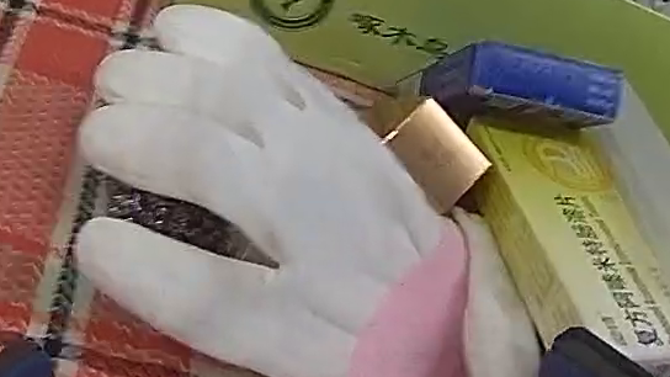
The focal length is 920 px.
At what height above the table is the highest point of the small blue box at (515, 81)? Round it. 9 cm
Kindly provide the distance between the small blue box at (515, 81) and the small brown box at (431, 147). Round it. 4 cm
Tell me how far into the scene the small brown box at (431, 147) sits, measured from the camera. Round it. 29 cm
